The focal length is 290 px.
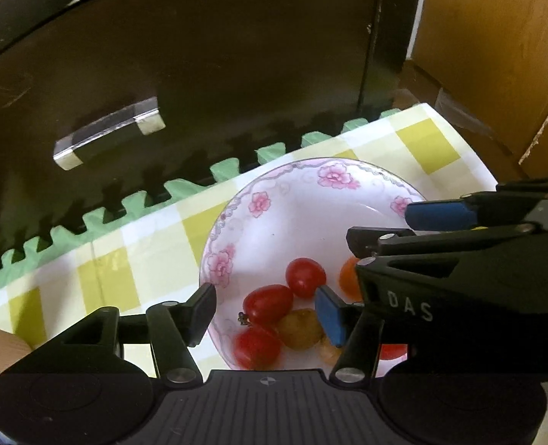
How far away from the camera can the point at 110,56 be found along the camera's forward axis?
0.466ft

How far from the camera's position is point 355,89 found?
248mm

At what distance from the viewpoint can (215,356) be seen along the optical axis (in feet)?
0.625

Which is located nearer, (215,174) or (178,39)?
(178,39)

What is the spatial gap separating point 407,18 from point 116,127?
0.844ft

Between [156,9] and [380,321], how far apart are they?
8.00 inches

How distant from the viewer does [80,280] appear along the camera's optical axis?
214 millimetres

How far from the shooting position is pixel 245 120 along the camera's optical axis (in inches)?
9.31

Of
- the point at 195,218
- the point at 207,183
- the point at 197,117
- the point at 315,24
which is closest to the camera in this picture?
the point at 315,24

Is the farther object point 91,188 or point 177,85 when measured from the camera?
point 91,188

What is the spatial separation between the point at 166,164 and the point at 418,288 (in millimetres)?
231

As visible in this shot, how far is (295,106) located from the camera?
0.244 metres

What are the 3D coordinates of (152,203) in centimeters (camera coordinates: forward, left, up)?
(25.6, 11.6, 1.8)

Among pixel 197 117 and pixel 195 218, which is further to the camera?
pixel 195 218

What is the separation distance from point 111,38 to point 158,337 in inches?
6.90

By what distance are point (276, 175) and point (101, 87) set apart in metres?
0.148

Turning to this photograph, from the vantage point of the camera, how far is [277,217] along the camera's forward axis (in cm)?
22.4

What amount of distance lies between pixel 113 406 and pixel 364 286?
0.091 m

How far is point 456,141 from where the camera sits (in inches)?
10.36

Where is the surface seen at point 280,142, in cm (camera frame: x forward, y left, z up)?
(27.0, -0.6, 7.7)

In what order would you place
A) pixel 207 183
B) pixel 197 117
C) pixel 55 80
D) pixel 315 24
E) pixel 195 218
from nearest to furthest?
1. pixel 55 80
2. pixel 315 24
3. pixel 197 117
4. pixel 195 218
5. pixel 207 183

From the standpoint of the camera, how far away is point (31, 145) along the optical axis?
159 millimetres

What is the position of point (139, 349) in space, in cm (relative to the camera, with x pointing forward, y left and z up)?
(19.0, 10.5, -9.9)
